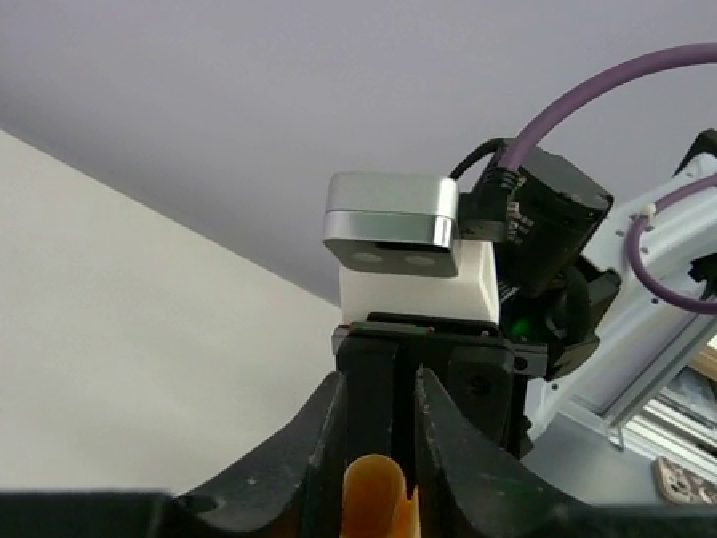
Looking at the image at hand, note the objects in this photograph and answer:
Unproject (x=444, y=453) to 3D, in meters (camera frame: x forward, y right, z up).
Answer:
(0.093, 0.013, -0.028)

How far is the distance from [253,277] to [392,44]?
0.317 m

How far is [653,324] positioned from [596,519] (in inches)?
21.51

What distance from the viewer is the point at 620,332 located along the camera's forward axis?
1.636 ft

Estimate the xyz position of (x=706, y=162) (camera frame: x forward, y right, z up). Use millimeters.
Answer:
(460, 259, 79)

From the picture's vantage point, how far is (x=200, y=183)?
84.3 cm

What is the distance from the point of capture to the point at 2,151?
76.4cm

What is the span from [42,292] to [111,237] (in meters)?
0.125

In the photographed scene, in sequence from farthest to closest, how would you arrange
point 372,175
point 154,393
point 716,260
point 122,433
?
point 154,393
point 122,433
point 716,260
point 372,175

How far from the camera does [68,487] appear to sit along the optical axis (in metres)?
0.467

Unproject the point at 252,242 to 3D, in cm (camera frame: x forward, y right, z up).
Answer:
(86.6, -14.4, 3.5)

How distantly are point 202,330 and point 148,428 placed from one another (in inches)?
5.72

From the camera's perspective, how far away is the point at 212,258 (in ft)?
2.530

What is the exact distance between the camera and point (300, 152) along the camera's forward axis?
2.605 ft

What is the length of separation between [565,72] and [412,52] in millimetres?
170

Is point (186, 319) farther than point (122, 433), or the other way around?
point (186, 319)

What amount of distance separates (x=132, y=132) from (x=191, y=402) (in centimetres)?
41.4

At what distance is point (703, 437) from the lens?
0.934m

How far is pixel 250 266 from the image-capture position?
2.605 feet

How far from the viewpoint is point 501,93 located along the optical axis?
709 millimetres

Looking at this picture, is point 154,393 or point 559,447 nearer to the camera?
point 154,393

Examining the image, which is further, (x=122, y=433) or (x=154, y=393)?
(x=154, y=393)

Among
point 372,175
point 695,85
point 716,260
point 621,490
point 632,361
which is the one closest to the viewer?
point 372,175
